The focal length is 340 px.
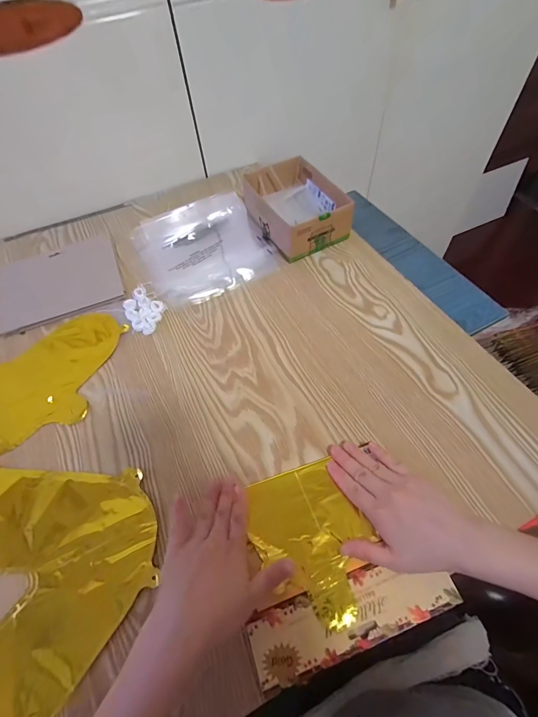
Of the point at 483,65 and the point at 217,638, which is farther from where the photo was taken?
the point at 483,65

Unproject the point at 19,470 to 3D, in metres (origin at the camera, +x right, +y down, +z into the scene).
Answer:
(-0.300, 0.135, 0.404)

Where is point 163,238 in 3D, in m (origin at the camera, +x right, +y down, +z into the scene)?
(-0.198, -0.226, 0.632)

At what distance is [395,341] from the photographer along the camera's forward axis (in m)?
0.475

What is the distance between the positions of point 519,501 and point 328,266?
1.338 feet

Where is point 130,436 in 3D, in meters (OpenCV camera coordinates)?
(-0.174, 0.099, 0.423)

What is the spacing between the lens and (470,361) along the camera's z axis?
0.451m

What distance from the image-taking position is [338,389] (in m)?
0.440

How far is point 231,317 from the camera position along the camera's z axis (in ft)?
1.703

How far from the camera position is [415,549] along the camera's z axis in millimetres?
305

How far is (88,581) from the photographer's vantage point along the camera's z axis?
338mm

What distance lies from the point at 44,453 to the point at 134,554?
0.177m

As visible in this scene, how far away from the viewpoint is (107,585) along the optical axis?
33.3 cm

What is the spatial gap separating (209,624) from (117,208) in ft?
2.394

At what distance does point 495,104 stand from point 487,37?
18.0 centimetres

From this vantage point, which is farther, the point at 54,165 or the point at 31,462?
the point at 54,165

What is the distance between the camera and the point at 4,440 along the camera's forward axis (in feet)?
1.397

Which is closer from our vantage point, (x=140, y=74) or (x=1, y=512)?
(x=1, y=512)

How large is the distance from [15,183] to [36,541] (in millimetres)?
599

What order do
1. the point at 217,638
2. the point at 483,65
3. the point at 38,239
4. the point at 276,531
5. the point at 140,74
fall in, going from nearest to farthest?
1. the point at 217,638
2. the point at 276,531
3. the point at 140,74
4. the point at 38,239
5. the point at 483,65

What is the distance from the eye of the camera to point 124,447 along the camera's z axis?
415 millimetres

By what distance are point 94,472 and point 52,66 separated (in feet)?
2.017

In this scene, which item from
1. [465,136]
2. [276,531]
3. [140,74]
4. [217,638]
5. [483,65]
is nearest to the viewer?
[217,638]
